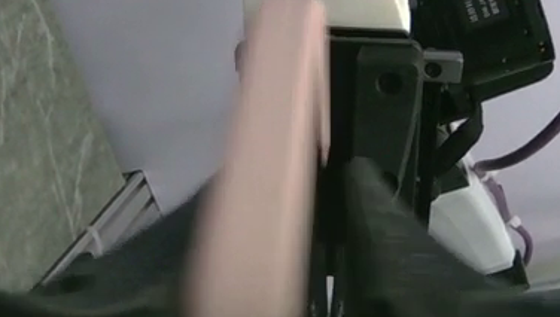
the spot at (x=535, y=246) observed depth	94.2 cm.
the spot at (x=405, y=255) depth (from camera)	8.9 cm.
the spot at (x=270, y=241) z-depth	9.2 cm.
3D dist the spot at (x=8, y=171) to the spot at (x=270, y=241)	63.5 cm.
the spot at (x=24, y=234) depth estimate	67.5 cm.
